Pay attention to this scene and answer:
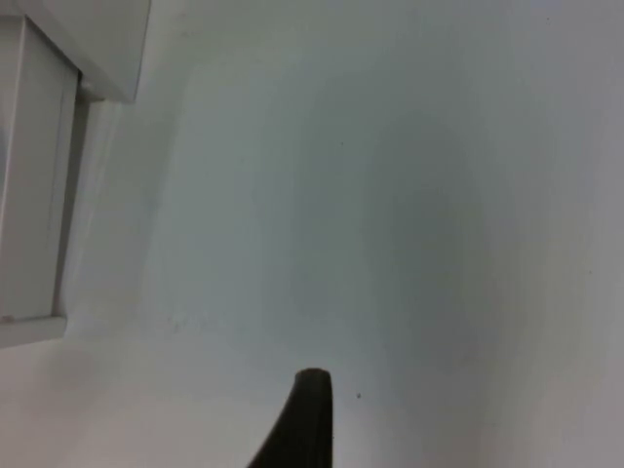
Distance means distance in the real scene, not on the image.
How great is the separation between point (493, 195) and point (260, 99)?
0.155m

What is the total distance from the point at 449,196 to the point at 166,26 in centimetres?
21.4

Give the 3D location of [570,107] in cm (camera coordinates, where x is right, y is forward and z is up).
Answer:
(15.6, 35.9, 8.6)

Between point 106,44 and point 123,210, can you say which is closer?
point 106,44

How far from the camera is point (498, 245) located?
345 mm

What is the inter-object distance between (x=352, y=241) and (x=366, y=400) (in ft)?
0.300

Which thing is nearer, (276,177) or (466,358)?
(466,358)

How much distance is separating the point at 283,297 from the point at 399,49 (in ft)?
0.566

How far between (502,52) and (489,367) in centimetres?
19.2

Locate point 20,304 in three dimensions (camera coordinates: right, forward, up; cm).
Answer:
(-15.3, 31.7, -2.8)

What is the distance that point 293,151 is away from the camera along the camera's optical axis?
367 mm

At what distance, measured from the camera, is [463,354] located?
13.15 inches

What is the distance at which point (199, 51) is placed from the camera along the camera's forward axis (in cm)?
38.5

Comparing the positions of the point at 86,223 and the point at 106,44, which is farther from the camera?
the point at 86,223

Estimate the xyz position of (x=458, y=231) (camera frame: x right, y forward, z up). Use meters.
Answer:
(0.087, 0.349, 0.012)

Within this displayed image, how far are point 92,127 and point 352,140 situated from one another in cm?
16.5

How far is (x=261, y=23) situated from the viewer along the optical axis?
38.6 cm

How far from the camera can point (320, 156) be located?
14.35 inches

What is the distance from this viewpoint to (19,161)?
30.0 cm

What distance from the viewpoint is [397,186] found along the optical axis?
35.7cm

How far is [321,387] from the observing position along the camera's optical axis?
0.106 metres
